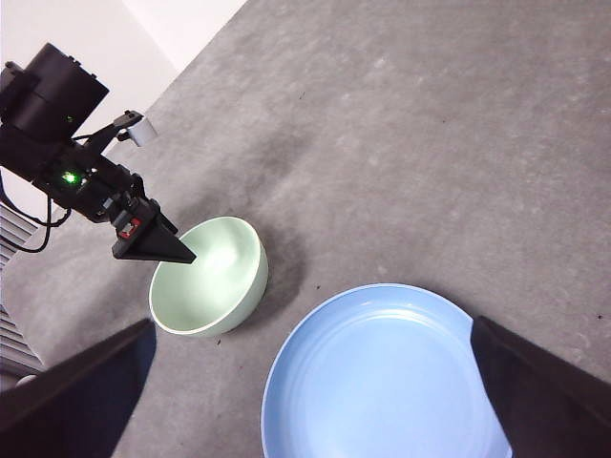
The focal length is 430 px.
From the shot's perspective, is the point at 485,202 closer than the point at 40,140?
No

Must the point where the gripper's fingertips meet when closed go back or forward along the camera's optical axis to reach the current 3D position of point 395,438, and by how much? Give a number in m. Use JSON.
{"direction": "forward", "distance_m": 0.210}

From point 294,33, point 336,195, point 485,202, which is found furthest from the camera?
point 294,33

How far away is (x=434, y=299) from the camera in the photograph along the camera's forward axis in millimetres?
358

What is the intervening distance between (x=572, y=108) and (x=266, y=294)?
1.203 feet

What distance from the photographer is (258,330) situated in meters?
0.445

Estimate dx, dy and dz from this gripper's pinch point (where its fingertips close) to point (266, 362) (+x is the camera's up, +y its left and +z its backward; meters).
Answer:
(-0.102, 0.046, -0.298)

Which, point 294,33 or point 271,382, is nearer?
point 271,382

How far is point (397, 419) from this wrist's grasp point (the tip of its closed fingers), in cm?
25.7

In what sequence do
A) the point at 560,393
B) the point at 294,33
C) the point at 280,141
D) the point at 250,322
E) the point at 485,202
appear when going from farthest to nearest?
the point at 294,33 → the point at 280,141 → the point at 250,322 → the point at 485,202 → the point at 560,393

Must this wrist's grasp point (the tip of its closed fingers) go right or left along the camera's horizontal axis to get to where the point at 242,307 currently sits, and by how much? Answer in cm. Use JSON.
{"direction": "left", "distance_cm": 7.1}

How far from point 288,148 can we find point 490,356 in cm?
50.7

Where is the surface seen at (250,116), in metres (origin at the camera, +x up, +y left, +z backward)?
(0.173, 0.097, -0.671)

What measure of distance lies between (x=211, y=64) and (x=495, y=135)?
57.3cm

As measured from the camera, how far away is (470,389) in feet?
1.088

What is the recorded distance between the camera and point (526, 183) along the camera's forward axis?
41.1 centimetres

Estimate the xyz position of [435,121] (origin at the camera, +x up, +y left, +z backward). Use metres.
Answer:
(0.124, -0.143, -0.503)

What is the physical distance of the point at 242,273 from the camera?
48.7 centimetres

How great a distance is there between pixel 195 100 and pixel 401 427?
0.643 m

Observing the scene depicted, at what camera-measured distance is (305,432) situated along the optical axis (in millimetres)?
359

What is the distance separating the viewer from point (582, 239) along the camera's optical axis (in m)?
0.361

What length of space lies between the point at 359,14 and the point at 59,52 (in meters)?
0.495

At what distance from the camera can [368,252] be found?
1.450 ft

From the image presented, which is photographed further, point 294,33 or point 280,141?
point 294,33

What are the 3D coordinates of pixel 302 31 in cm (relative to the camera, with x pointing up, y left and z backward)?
(33.9, 1.9, -74.7)

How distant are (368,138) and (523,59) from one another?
0.641ft

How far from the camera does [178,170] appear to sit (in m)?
0.673
